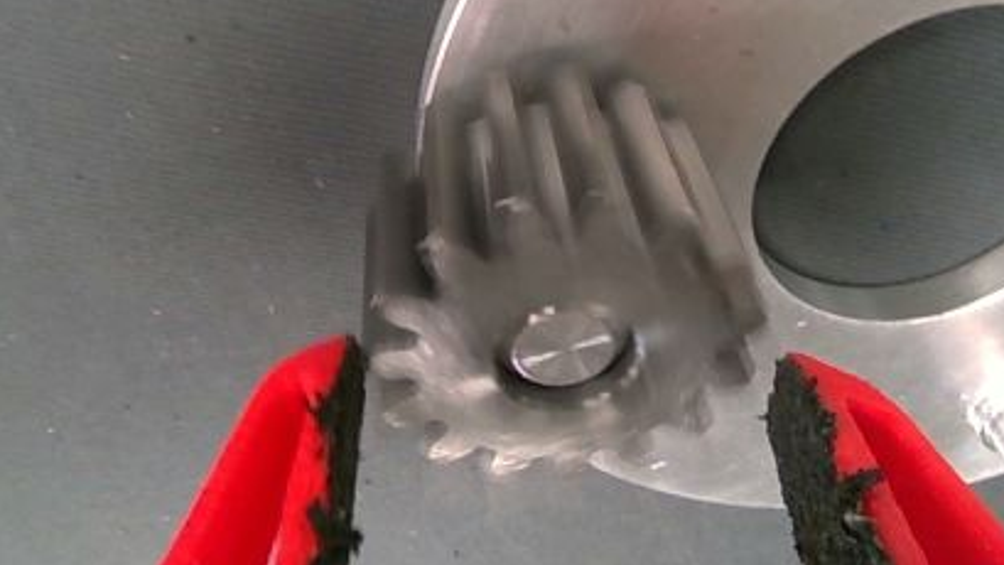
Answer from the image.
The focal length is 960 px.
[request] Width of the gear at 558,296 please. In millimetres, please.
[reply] 35 millimeters
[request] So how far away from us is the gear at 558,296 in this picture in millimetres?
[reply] I'd estimate 89 millimeters.
